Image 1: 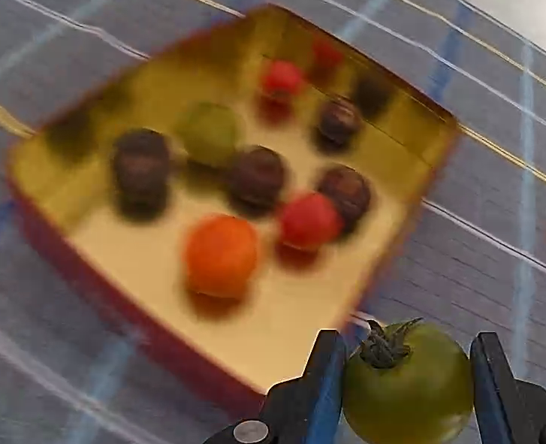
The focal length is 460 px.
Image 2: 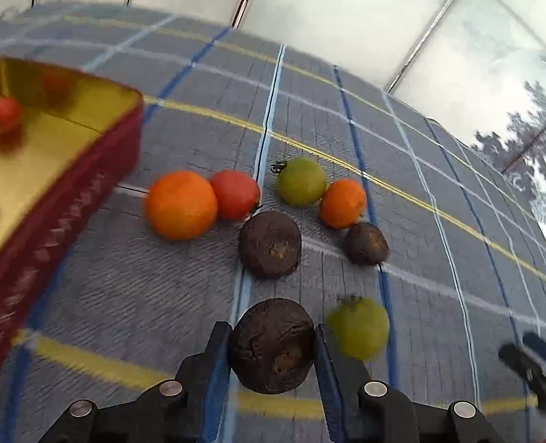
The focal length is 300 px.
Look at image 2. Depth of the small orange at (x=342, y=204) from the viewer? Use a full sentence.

The camera sees the small orange at (x=342, y=204) at a depth of 197 millimeters.

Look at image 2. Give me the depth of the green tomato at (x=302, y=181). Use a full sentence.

The green tomato at (x=302, y=181) has a depth from the camera of 196 millimeters.

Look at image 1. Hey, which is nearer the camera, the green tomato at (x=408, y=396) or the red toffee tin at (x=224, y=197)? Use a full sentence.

Between the green tomato at (x=408, y=396) and the red toffee tin at (x=224, y=197), the one closer to the camera is the green tomato.

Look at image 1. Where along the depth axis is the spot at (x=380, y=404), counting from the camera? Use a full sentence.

The camera is separated from the spot at (x=380, y=404) by 101 millimeters.

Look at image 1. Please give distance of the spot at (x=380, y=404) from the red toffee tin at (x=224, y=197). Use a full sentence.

Taking depth into account, the spot at (x=380, y=404) and the red toffee tin at (x=224, y=197) are 191 millimeters apart.

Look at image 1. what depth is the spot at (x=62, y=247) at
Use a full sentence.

From where the picture was taken, the spot at (x=62, y=247) is about 187 millimeters away.

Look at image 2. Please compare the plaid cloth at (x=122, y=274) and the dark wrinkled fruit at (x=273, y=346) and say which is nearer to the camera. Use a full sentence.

Depth-wise, of the plaid cloth at (x=122, y=274) and the dark wrinkled fruit at (x=273, y=346), the nearer is the dark wrinkled fruit.

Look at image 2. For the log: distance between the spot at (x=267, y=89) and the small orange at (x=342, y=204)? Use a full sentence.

Measured in 3D, the distance from the spot at (x=267, y=89) to the small orange at (x=342, y=204) is 204 millimeters.

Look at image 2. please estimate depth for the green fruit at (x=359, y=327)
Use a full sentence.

The green fruit at (x=359, y=327) has a depth from the camera of 144 millimeters.

